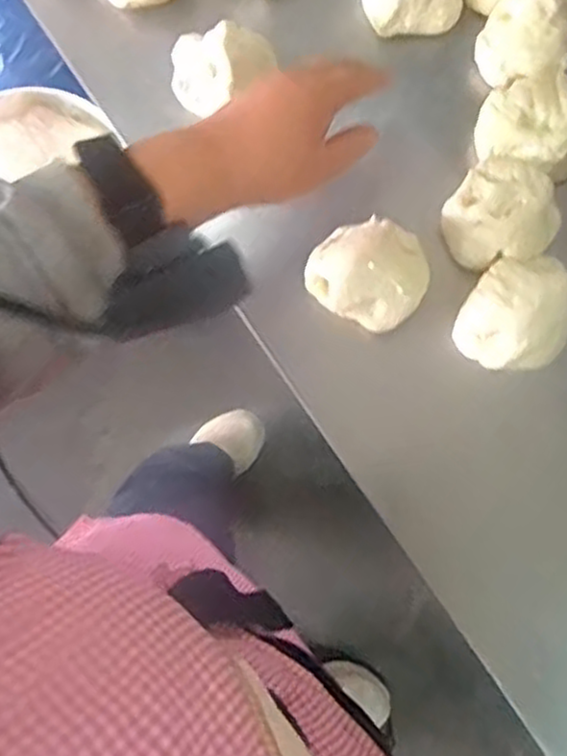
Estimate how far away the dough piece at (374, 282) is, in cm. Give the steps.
Edge pixels: (318, 245), (420, 304)
Real size ≈ 8.1 cm
Apparent size = √((420 - 318)² + (304 - 245)²) = 118 px
Focal length ≈ 730 px
Depth = focal length × real size / apparent size = 730 × 8.1 / 118 = 50.1 cm
